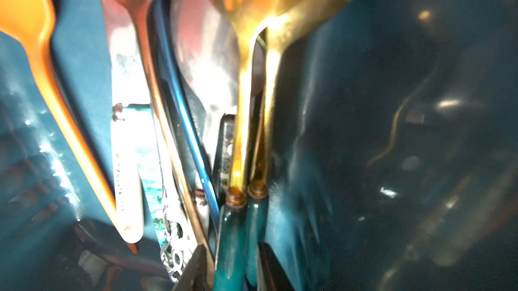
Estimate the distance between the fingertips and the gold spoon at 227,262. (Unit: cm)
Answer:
My estimate: 0.4 cm.
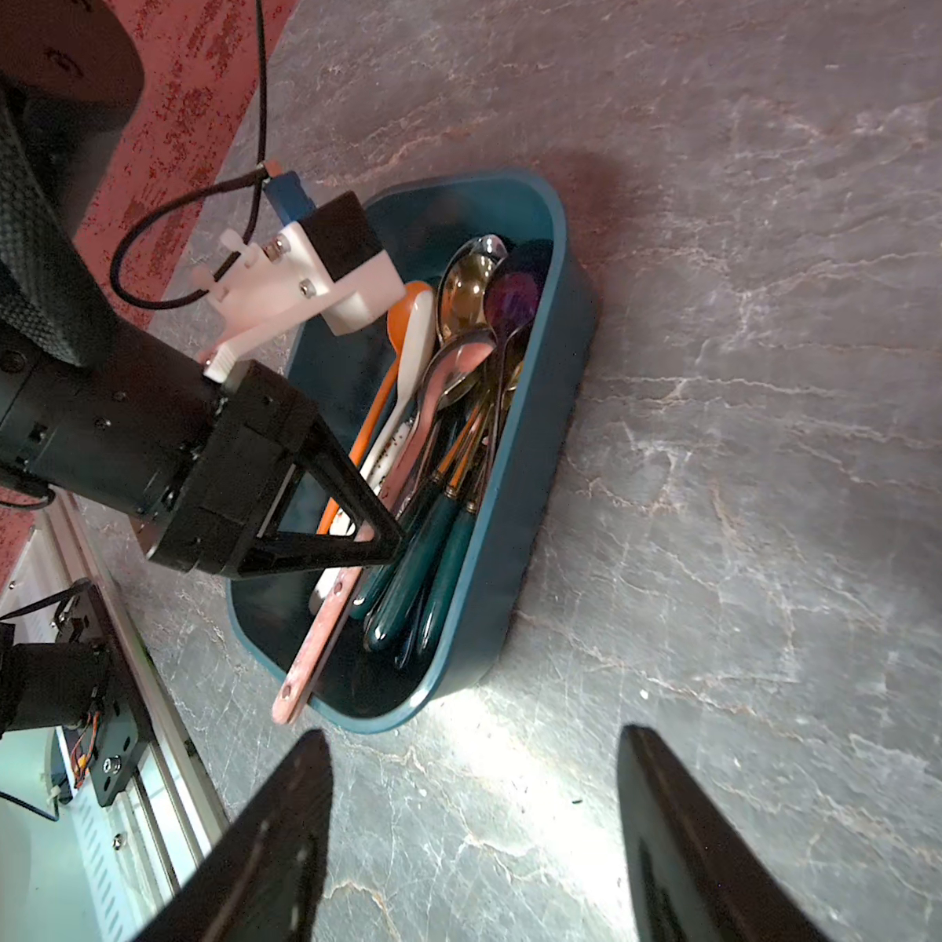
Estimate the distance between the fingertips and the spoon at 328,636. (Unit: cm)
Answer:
My estimate: 15.6 cm.
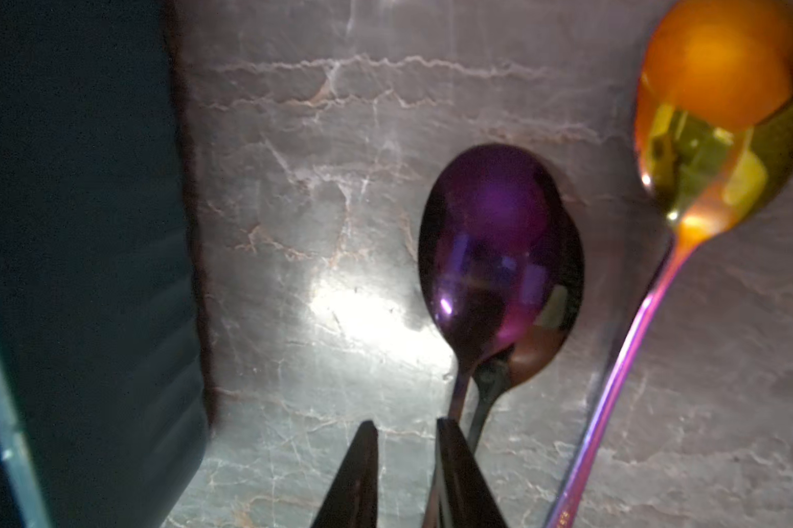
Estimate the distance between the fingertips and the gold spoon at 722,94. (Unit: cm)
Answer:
My estimate: 11.0 cm.
